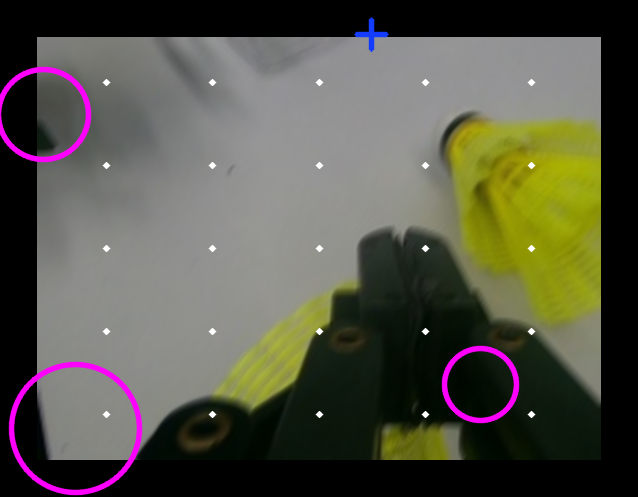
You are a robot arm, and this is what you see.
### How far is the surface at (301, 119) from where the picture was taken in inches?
Relative to the camera, the surface at (301, 119) sits at a depth of 10.2 in.

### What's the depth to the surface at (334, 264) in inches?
The z-distance from the camera to the surface at (334, 264) is 7.8 in.

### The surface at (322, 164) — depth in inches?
As far as I can tell, the surface at (322, 164) is 9.2 in from the camera.

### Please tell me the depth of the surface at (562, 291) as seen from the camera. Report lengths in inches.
The z-distance from the camera to the surface at (562, 291) is 6.6 in.

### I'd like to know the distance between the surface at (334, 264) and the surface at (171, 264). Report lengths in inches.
Between the surface at (334, 264) and the surface at (171, 264), the distance is 3.1 in.

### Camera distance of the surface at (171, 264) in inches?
The distance between the camera and the surface at (171, 264) comes out to 8.5 in.

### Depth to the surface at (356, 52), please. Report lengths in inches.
As far as I can tell, the surface at (356, 52) is 11.3 in from the camera.

